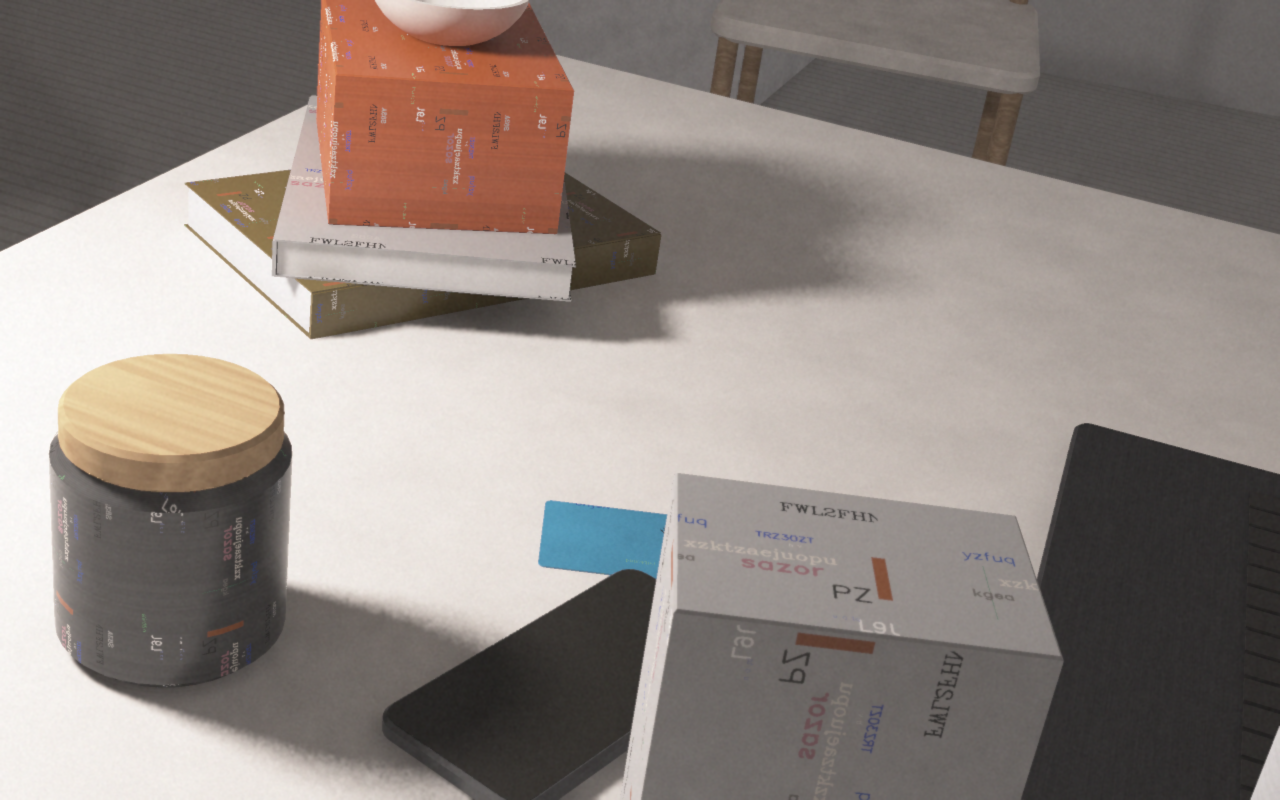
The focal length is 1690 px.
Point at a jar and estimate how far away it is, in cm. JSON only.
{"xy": [170, 519], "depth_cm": 58.3}
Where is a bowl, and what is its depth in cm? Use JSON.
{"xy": [453, 19], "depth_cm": 89.3}
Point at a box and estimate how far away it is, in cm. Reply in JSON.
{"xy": [440, 126], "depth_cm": 88.1}
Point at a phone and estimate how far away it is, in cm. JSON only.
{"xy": [536, 699], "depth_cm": 63.4}
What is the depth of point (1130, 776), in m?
0.64
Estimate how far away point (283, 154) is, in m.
1.10
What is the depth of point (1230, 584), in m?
0.77
